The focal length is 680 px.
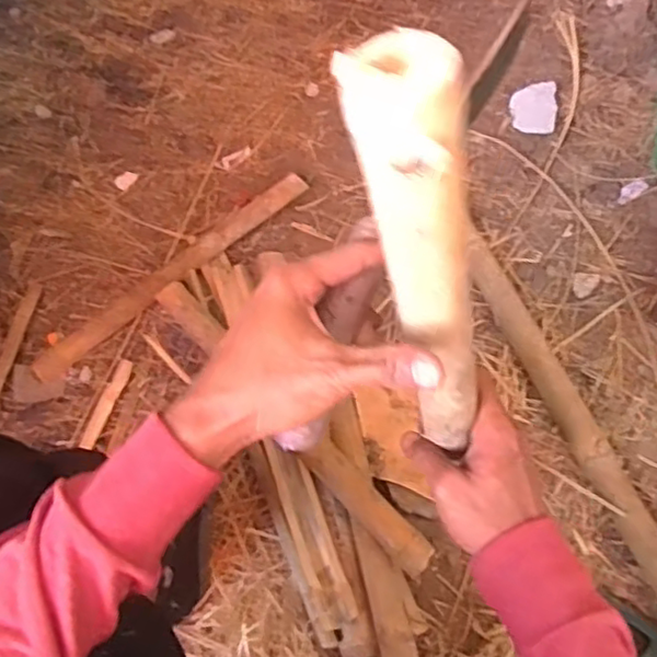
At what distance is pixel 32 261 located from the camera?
934mm

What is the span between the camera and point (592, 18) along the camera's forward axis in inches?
41.51

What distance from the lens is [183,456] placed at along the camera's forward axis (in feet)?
1.01

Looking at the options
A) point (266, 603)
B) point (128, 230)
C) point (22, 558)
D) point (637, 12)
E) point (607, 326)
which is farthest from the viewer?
point (637, 12)

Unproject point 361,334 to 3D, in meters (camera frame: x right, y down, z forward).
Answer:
(0.018, 0.003, 0.371)

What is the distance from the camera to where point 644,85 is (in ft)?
3.27

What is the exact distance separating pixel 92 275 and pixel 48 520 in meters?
0.68

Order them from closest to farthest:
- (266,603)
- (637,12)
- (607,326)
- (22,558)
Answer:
(22,558)
(266,603)
(607,326)
(637,12)

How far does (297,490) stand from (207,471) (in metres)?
0.45

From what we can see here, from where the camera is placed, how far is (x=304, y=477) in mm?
762

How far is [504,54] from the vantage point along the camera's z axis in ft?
1.64

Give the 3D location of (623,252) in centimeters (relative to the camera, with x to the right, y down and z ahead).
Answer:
(39.2, -10.1, 90.9)

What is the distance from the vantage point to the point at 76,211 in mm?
965

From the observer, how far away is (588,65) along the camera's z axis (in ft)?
3.37

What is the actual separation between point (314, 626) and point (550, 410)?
1.184ft

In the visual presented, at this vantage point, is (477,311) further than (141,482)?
Yes

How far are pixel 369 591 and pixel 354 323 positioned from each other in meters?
0.45

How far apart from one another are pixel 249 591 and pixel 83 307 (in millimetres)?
441

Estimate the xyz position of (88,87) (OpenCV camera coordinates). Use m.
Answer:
(-0.364, -0.366, 1.037)

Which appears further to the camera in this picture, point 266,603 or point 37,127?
point 37,127

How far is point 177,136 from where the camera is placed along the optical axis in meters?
1.02

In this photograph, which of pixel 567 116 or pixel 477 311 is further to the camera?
pixel 567 116

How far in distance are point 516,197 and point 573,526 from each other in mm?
446
